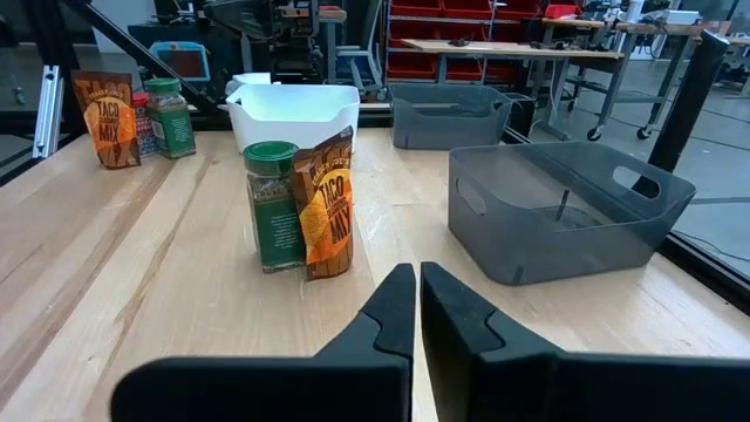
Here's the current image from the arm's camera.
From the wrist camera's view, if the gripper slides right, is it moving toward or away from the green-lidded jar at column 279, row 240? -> away from
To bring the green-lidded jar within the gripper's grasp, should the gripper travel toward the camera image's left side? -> yes
